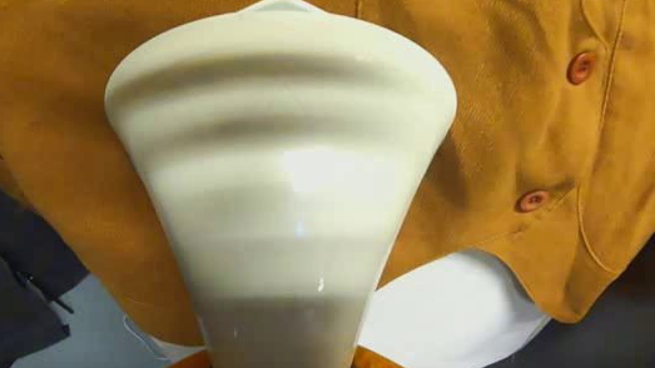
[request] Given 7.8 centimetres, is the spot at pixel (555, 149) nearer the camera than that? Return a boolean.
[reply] false
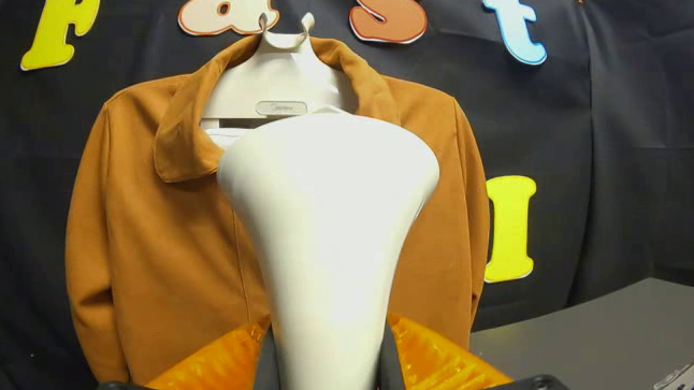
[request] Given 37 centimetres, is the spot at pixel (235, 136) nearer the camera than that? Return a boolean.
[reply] true
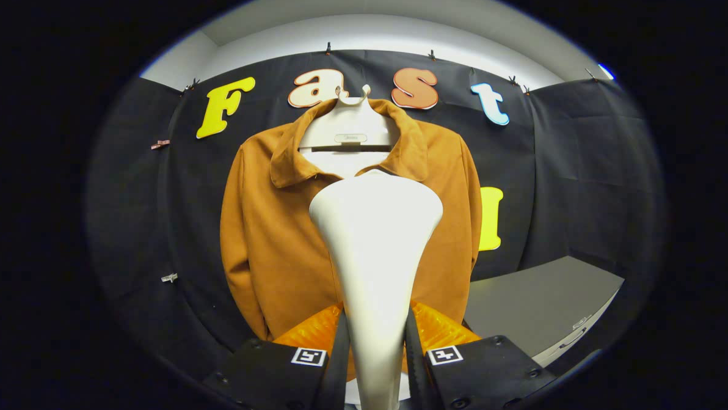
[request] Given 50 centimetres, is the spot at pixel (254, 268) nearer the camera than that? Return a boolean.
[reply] true
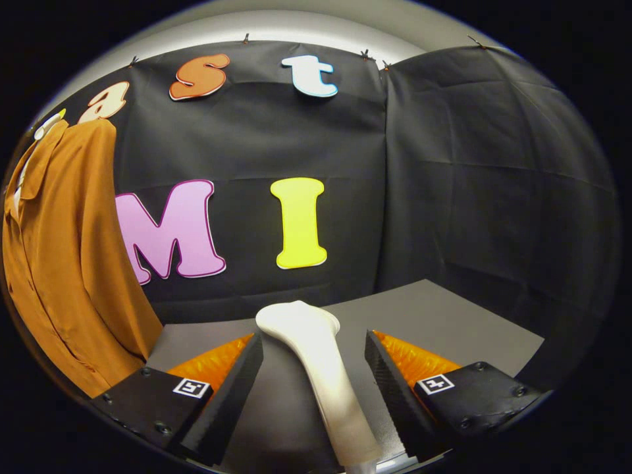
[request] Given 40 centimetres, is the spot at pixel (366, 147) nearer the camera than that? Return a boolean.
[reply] false
